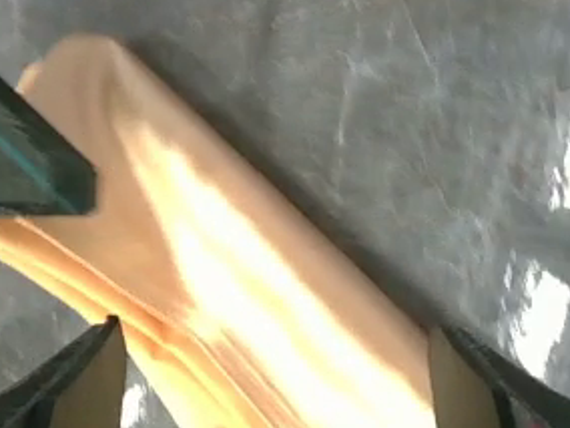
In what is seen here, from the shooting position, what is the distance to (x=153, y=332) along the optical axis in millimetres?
267

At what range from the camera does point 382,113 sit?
21.1 cm

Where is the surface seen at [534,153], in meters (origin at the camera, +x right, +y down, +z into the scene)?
(0.058, -0.014, 0.184)

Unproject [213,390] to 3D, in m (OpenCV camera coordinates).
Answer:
(-0.023, 0.057, 0.253)

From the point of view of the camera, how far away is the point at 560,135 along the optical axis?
0.589 ft

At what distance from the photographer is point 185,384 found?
260 millimetres

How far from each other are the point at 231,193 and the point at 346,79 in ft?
0.158

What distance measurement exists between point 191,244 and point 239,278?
2.3 centimetres

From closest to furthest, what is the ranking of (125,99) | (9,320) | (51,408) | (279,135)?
(51,408) < (279,135) < (125,99) < (9,320)

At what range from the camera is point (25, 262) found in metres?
0.281

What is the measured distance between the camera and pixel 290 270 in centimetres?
22.2

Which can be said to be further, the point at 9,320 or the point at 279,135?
the point at 9,320

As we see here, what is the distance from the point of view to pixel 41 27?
1.028 ft

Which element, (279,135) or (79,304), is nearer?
(279,135)

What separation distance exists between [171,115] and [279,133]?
41 mm

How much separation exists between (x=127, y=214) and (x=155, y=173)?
20mm

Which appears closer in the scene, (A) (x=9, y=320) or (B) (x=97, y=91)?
(B) (x=97, y=91)

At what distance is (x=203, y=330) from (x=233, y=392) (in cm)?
2.2

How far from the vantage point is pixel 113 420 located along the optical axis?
0.139 meters

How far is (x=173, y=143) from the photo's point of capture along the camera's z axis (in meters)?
0.253

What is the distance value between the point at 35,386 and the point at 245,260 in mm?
125

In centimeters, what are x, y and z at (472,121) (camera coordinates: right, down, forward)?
(4.6, -2.3, 19.4)

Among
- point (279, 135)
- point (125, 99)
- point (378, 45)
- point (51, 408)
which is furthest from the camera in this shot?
point (125, 99)
